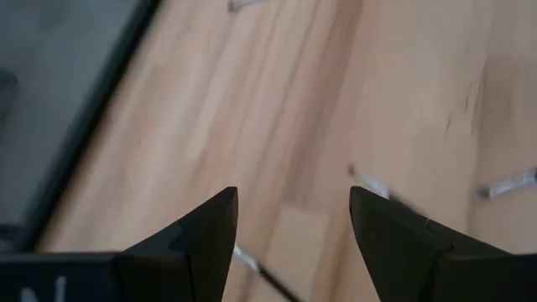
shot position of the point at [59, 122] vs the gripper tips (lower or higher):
higher
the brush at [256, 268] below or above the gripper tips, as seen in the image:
below
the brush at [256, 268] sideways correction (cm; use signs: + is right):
-2
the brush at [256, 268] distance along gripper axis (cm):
8
